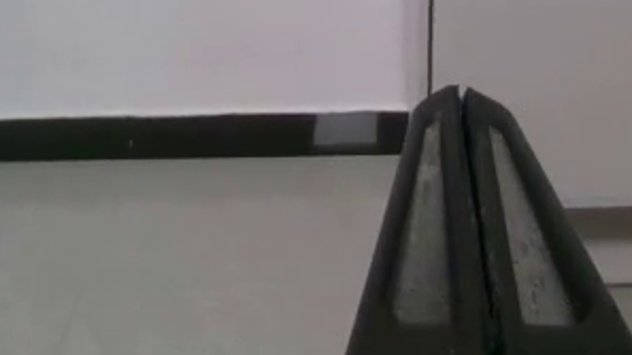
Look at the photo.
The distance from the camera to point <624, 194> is 60.5 cm.
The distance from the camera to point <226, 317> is 71.5 cm.
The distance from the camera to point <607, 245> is 69.5 cm.
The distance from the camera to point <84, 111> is 85.8 cm.
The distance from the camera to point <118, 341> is 70.9 cm.
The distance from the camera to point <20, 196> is 85.2 cm.
